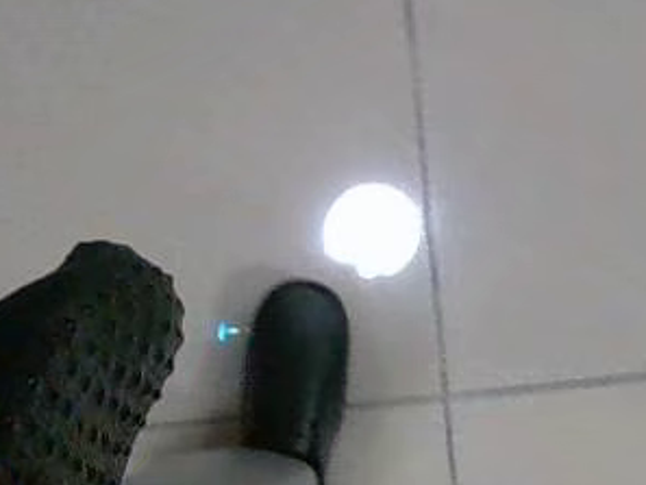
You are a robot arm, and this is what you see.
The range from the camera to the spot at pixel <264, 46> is 61.9 cm.
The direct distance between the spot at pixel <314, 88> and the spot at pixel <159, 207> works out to 13.6 cm.
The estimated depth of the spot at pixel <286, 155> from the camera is 61.7 cm.
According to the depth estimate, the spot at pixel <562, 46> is 61.2 cm from the camera.
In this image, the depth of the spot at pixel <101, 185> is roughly 62.0 cm.
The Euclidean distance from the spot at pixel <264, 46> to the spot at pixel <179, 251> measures 15.5 cm.
